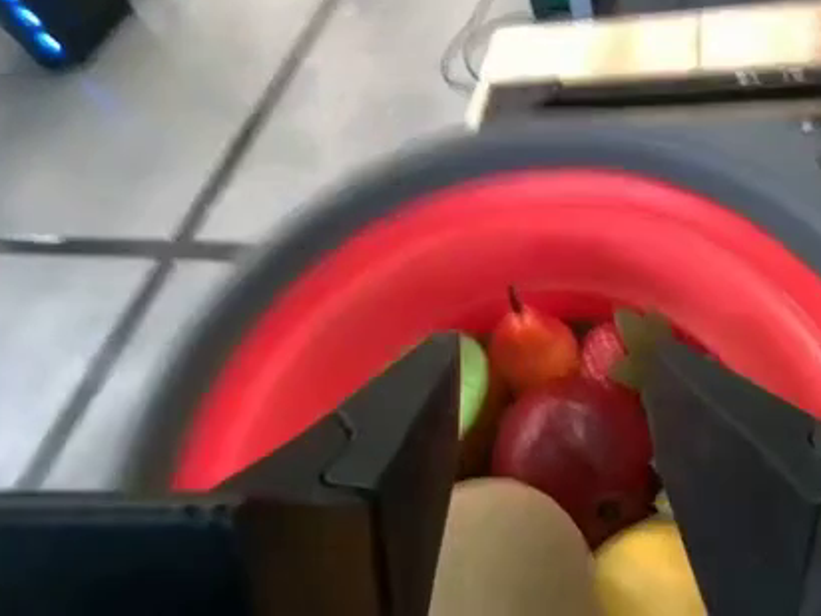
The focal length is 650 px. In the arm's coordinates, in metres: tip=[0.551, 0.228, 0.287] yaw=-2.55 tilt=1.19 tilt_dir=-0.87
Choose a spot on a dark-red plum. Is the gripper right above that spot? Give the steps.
Dark-red plum: at (568, 447)
Spot straight below the gripper: (617, 543)
Offset right in the picture ~ -0.008 m
Offset up in the picture ~ 0.022 m
Picture right, in the arm's axes = (cos(yaw), sin(yaw)) = (cos(-2.55), sin(-2.55)) = (-0.830, -0.558)
Picture up, in the arm's axes = (-sin(yaw), cos(yaw)) = (0.558, -0.830)
Move = offset right * picture right + offset up * picture up = -0.008 * (-0.830, -0.558) + 0.022 * (0.558, -0.830) = (0.019, -0.014) m
New position = tip + move = (0.551, 0.228) + (0.019, -0.014) = (0.570, 0.214) m
Length of the move = sqrt(0.019**2 + (-0.014)**2) = 0.024 m
Lined up (within 0.02 m)? 0.024 >= 0.02, so no
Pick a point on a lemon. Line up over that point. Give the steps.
Lemon: at (644, 573)
Spot straight below the gripper: (617, 543)
Offset right in the picture ~ 0.005 m
Offset up in the picture ~ -0.008 m
Picture right, in the arm's axes = (cos(yaw), sin(yaw)) = (cos(-2.55), sin(-2.55)) = (-0.830, -0.558)
Picture up, in the arm's axes = (-sin(yaw), cos(yaw)) = (0.558, -0.830)
Move = offset right * picture right + offset up * picture up = 0.005 * (-0.830, -0.558) + (-0.008) * (0.558, -0.830) = (-0.009, 0.004) m
New position = tip + move = (0.551, 0.228) + (-0.009, 0.004) = (0.542, 0.232) m
Length of the move = sqrt((-0.009)**2 + 0.004**2) = 0.010 m
Already lined up (within 0.02 m)? 0.010 < 0.02, so yes
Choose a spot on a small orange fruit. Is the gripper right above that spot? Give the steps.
Small orange fruit: at (533, 347)
Spot straight below the gripper: (617, 543)
Offset right in the picture ~ -0.016 m
Offset up in the picture ~ 0.057 m
Picture right, in the arm's axes = (cos(yaw), sin(yaw)) = (cos(-2.55), sin(-2.55)) = (-0.830, -0.558)
Picture up, in the arm's axes = (-sin(yaw), cos(yaw)) = (0.558, -0.830)
Move = offset right * picture right + offset up * picture up = -0.016 * (-0.830, -0.558) + 0.057 * (0.558, -0.830) = (0.045, -0.038) m
New position = tip + move = (0.551, 0.228) + (0.045, -0.038) = (0.596, 0.190) m
Length of the move = sqrt(0.045**2 + (-0.038)**2) = 0.059 m
Lined up (within 0.02 m)? 0.059 >= 0.02, so no
